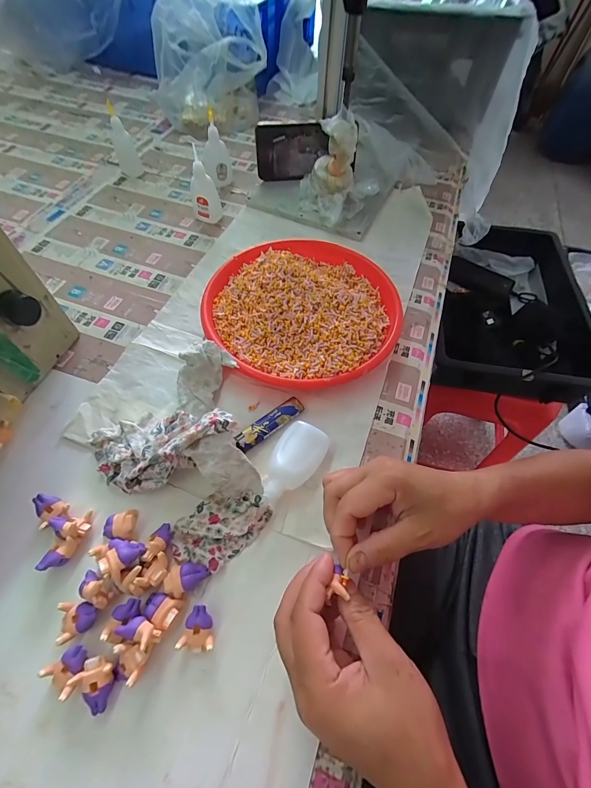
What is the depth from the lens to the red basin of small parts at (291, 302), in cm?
41.2
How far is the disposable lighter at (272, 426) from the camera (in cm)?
34.7
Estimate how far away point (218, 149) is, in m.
0.54
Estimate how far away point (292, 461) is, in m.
0.31
